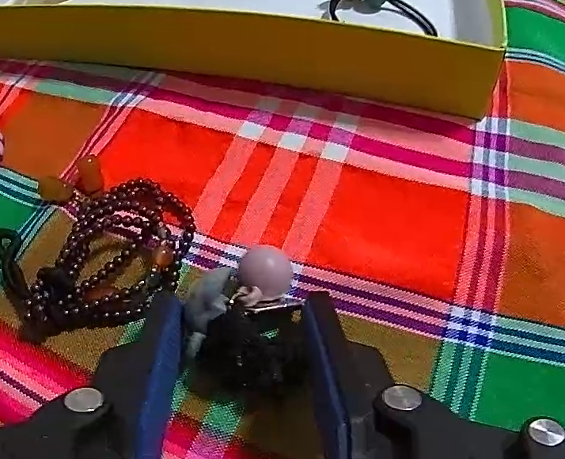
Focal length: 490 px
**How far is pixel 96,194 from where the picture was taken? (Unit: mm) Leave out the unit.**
157

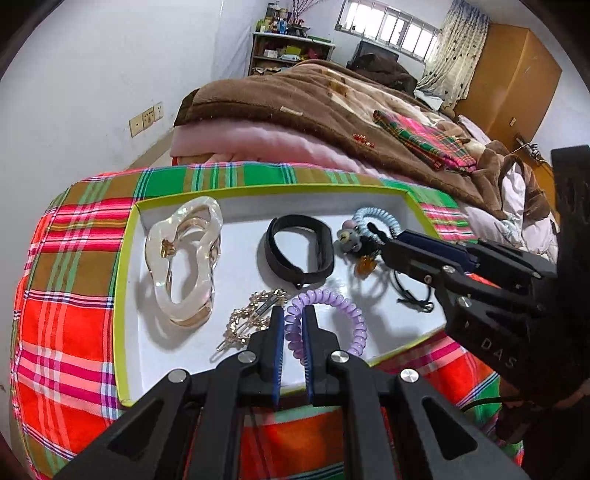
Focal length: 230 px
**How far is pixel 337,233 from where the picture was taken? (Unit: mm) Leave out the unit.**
199

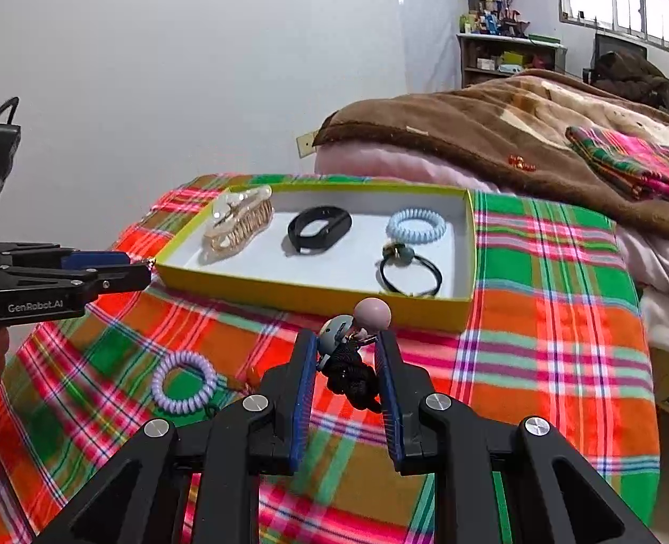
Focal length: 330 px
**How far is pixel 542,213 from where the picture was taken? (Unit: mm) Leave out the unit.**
298

